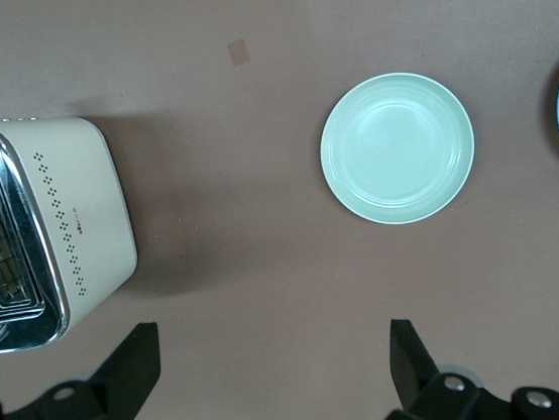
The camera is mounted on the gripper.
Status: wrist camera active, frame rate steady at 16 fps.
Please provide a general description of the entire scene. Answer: The photo looks down on a plain greyish-beige surface with a white and chrome toaster partly in view at the left and a round, pale turquoise plate towards the upper right. Two black gripper fingers extend into view from the bottom edge. A sliver of another object is just visible at the right edge.
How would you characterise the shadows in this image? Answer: The shadows are soft-edged, with a noticeable one beside the toaster.
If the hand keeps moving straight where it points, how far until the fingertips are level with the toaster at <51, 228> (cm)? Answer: 24.7cm
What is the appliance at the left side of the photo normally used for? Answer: Toasting bread
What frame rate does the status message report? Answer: 16 fps
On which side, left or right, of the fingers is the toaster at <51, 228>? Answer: left
